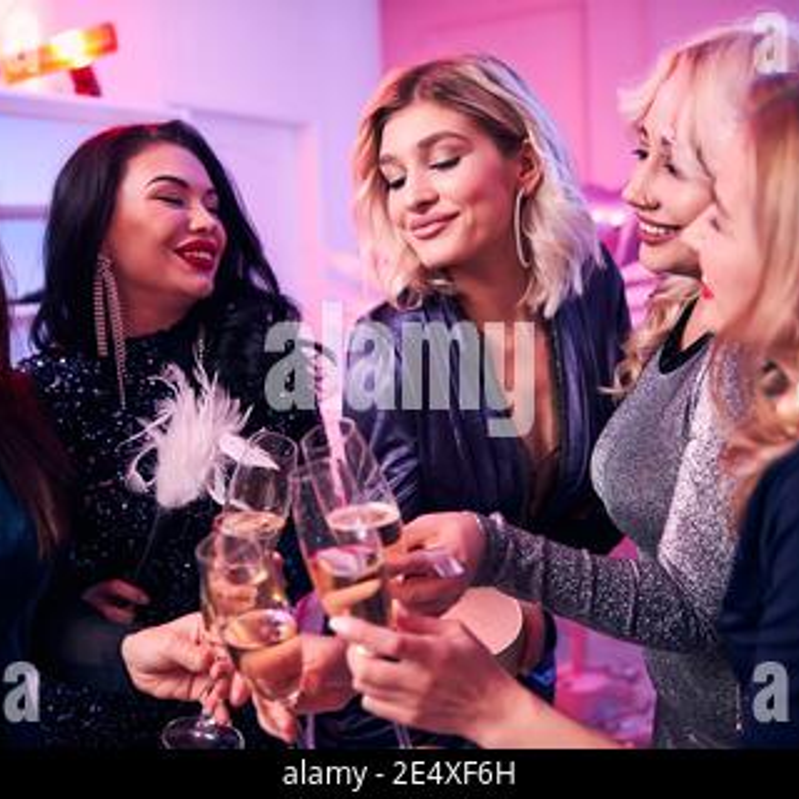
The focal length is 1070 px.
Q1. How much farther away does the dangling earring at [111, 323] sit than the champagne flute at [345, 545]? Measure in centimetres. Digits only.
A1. 37.5

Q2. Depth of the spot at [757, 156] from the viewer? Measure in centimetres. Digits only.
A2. 71.3

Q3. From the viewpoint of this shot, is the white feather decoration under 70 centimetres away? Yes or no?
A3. No

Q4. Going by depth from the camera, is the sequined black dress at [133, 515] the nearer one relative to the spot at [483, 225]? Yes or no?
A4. Yes

